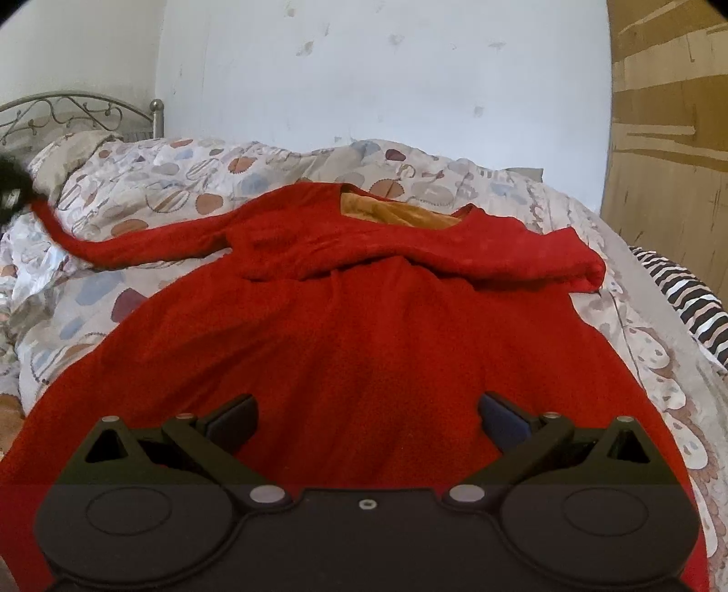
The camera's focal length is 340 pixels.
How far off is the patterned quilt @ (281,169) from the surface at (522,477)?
Going straight from the surface at (522,477) to the patterned quilt @ (281,169) covers 24.5 inches.

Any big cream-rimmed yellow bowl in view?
No.

